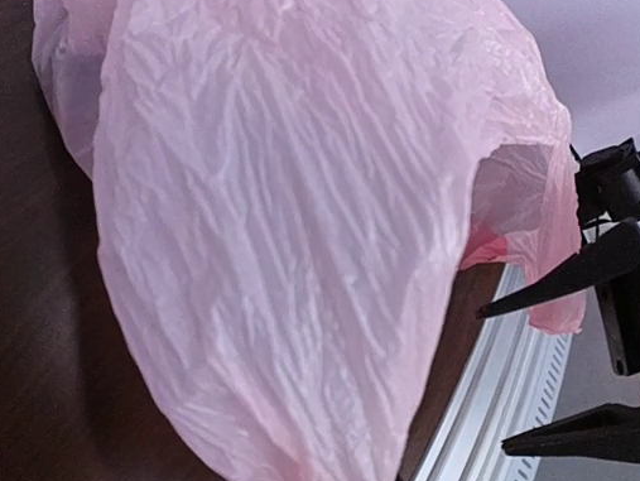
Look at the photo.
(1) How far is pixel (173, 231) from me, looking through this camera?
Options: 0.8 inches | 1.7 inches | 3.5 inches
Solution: 3.5 inches
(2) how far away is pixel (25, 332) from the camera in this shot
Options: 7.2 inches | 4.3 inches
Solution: 7.2 inches
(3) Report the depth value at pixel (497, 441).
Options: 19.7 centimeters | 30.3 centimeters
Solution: 30.3 centimeters
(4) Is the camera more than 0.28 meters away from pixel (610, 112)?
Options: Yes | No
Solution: Yes
